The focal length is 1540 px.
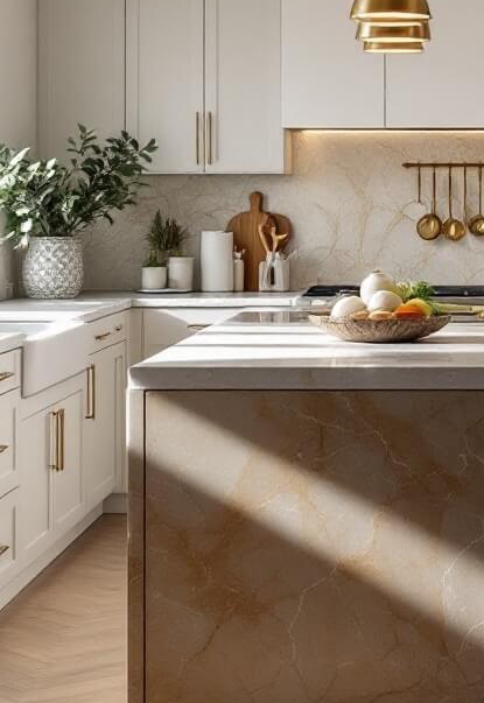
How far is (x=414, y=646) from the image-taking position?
3528 mm

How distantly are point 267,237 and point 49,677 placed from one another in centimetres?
308

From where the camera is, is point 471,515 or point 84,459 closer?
point 471,515

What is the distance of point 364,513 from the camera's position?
3.51 metres

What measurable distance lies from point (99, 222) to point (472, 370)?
4015mm

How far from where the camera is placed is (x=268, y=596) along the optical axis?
3.54m

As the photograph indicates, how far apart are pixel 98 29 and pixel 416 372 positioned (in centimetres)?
392

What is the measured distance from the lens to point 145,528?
11.7ft

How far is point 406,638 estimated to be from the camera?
353cm

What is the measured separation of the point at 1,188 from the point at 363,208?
1.78m

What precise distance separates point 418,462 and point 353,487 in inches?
6.2

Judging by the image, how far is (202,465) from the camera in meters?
3.55

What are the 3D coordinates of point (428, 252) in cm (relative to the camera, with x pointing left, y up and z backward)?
(-86, 46, -710)

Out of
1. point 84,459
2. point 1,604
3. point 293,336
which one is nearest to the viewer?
point 293,336

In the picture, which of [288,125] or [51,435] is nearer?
[51,435]

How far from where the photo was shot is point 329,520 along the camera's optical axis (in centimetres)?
352

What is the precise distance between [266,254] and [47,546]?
1968 millimetres

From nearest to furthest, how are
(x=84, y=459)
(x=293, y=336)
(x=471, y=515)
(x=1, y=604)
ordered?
1. (x=471, y=515)
2. (x=293, y=336)
3. (x=1, y=604)
4. (x=84, y=459)

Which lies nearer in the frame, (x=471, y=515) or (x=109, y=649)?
(x=471, y=515)

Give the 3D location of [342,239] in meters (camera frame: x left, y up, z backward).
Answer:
(-0.47, 0.52, -7.16)

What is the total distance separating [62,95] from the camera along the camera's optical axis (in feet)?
23.0

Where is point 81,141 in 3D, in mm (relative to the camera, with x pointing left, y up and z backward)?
(720, 944, -6968)

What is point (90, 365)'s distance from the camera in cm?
614
